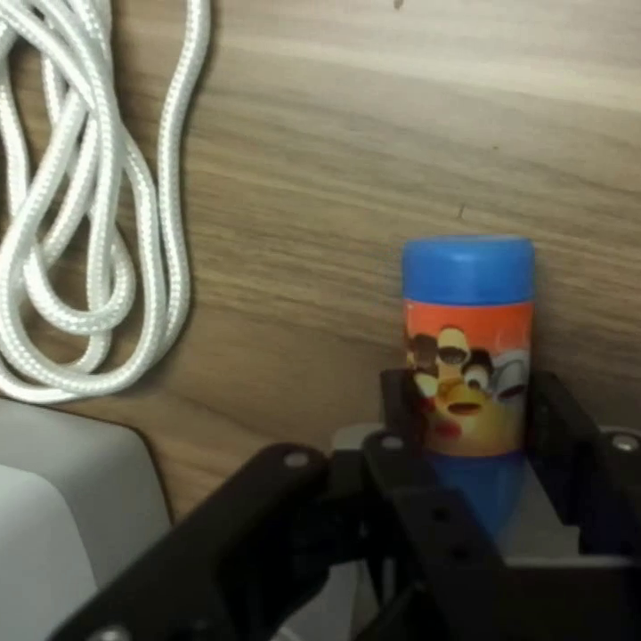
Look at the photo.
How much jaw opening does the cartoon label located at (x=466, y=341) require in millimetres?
27 millimeters.
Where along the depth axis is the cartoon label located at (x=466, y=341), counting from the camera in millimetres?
153 millimeters.
